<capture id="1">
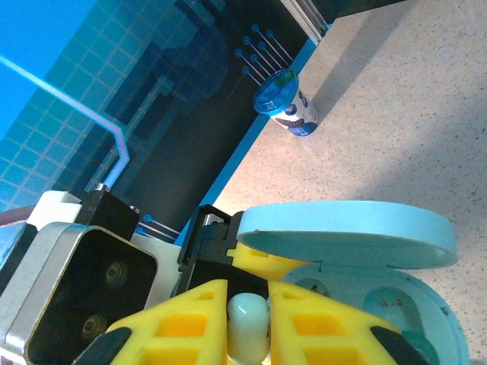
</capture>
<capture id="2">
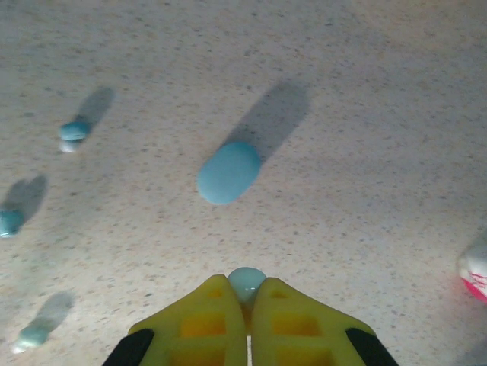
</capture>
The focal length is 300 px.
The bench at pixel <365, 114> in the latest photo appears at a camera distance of 29.5 centimetres.
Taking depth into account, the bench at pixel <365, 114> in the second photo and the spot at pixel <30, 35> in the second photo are 30.7 centimetres apart.
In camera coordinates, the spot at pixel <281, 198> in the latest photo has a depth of 28.5 centimetres.
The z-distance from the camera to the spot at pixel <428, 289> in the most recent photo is 31.5 centimetres.
